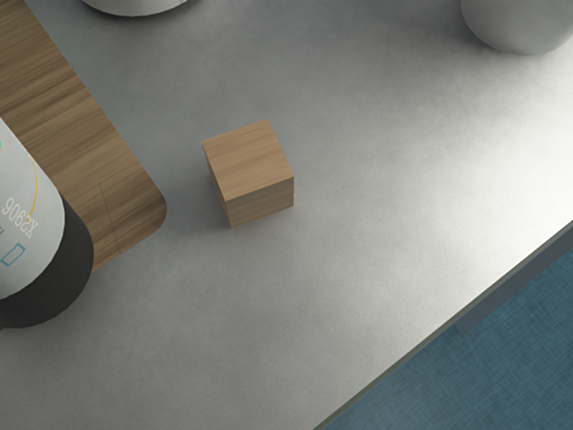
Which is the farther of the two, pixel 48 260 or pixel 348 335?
pixel 348 335

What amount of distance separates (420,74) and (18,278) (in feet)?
0.693

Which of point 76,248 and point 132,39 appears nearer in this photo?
point 76,248

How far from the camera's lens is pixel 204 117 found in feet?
0.999

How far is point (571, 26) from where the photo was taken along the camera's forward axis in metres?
0.295

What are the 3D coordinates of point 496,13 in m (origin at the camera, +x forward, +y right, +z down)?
(0.297, 0.101, -0.097)

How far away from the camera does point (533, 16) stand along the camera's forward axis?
28.6 cm

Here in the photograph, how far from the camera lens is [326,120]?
30.4cm

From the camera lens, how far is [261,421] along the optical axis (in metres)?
0.248

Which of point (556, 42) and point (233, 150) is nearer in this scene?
point (233, 150)

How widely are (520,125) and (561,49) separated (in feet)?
0.178

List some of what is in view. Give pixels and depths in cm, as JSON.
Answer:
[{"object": "block", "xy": [249, 173], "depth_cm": 25.8}]

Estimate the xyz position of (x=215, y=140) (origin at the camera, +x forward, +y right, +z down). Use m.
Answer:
(0.264, -0.030, -0.032)

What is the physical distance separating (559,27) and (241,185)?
172 millimetres

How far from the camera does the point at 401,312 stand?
26.6cm

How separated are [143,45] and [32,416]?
187 millimetres

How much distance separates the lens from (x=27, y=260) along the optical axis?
0.218 meters

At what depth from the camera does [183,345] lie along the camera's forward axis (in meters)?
0.260
